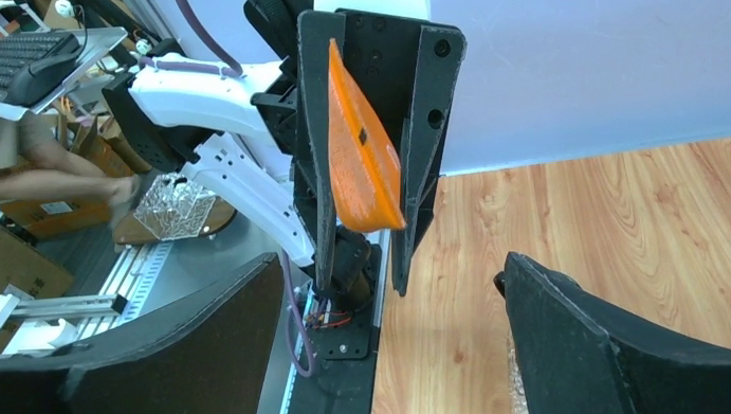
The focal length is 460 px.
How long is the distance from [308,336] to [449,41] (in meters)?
0.567

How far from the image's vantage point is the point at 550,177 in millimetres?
748

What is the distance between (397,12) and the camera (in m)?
0.221

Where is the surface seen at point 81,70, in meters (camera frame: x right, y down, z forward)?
(-0.416, -0.201, 0.691)

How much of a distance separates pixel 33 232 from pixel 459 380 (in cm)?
287.6

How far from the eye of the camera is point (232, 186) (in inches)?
21.76

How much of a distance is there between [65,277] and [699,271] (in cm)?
240.6

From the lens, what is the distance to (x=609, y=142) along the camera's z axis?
2.588 feet

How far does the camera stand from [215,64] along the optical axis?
43.4cm

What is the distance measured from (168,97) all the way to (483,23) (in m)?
0.464

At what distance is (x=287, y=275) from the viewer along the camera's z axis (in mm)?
779

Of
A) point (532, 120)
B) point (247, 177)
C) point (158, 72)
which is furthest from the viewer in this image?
point (532, 120)

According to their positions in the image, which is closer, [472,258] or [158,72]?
[158,72]

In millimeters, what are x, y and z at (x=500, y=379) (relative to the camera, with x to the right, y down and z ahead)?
(171, 218, 561)

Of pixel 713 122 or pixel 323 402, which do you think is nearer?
pixel 323 402

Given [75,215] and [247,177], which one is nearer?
[247,177]

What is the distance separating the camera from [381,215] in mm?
116

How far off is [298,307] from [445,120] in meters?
0.574

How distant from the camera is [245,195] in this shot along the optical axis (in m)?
0.559

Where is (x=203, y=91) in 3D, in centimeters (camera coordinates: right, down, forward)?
(-14.5, -10.4, 41.8)

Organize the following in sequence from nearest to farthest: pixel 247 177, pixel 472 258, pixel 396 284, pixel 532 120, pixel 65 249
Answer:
pixel 396 284
pixel 247 177
pixel 472 258
pixel 532 120
pixel 65 249

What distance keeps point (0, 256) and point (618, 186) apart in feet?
6.896

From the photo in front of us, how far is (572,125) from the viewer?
77.8 cm
